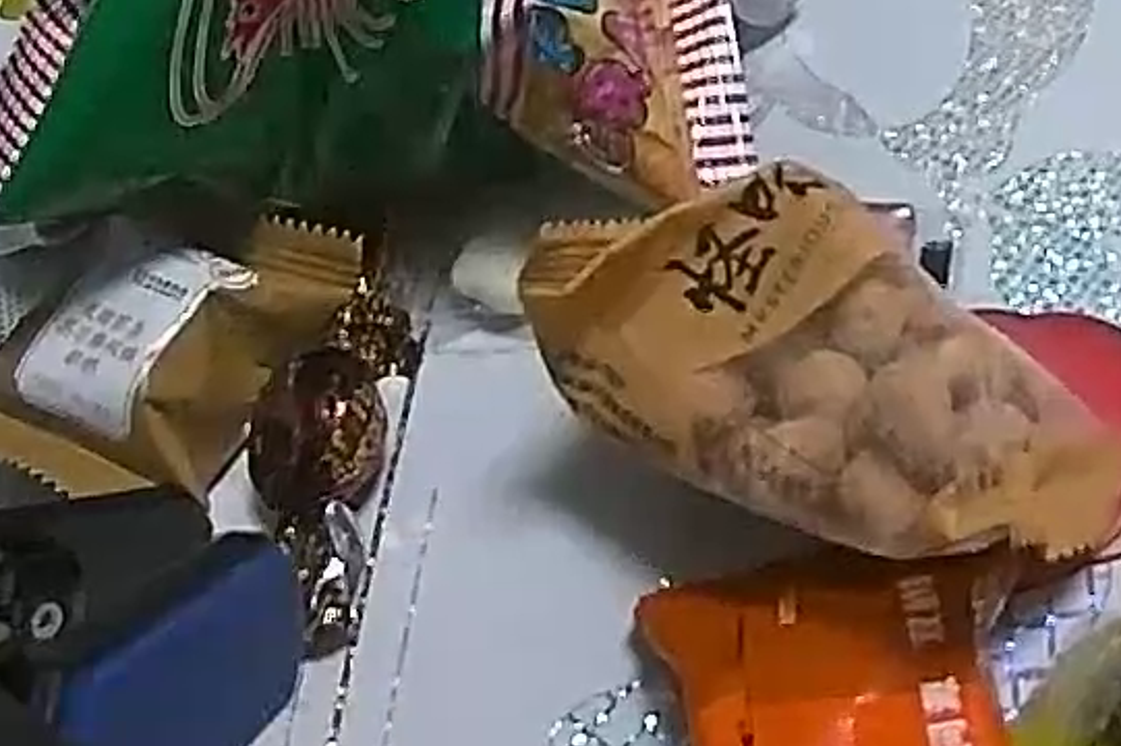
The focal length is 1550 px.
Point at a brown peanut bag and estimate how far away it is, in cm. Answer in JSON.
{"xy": [842, 396], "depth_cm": 20.1}
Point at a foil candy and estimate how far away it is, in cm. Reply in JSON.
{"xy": [324, 427], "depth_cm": 24.1}
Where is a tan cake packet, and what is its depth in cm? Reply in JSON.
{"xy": [137, 376], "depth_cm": 23.7}
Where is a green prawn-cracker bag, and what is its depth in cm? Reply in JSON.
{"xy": [365, 3], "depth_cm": 23.2}
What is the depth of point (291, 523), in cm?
23.6
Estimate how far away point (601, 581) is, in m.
0.229
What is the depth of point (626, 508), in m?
0.237
